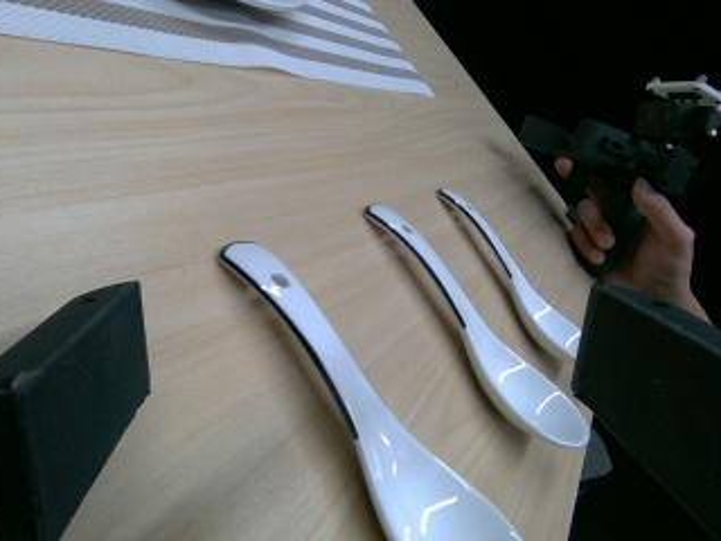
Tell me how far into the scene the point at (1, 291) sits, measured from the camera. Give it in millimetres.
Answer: 98 mm
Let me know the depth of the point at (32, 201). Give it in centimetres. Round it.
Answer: 11 cm
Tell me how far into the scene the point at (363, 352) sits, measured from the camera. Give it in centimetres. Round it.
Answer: 17 cm
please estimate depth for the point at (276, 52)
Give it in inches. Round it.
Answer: 10 in
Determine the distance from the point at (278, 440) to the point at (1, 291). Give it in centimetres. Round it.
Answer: 8 cm
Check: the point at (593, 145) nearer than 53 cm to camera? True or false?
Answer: true
